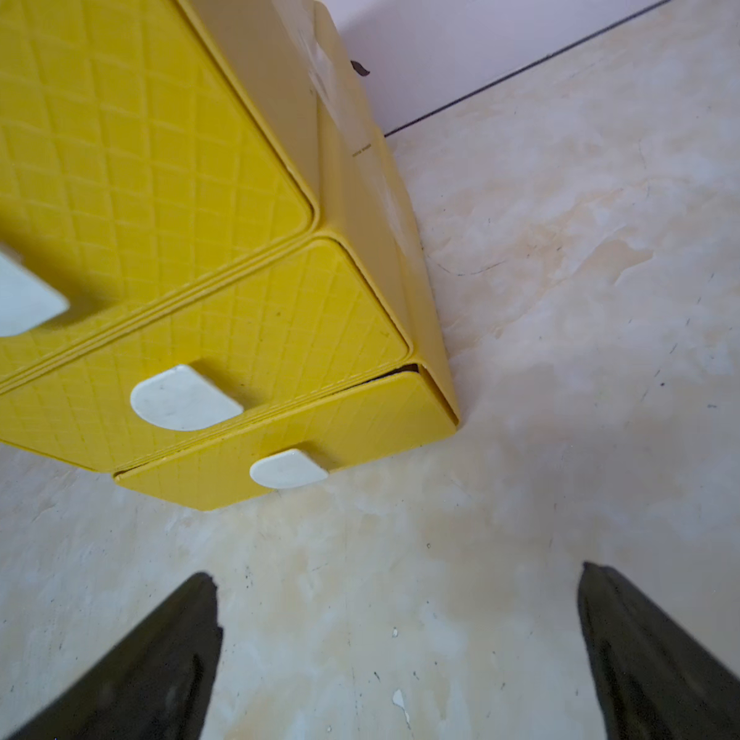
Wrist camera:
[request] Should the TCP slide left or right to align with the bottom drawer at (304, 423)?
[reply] left
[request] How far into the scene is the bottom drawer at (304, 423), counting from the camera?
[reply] about 0.206 m
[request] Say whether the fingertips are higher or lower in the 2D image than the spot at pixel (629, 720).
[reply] higher
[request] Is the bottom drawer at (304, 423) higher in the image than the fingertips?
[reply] yes
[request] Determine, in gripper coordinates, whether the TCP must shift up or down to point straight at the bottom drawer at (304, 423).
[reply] down
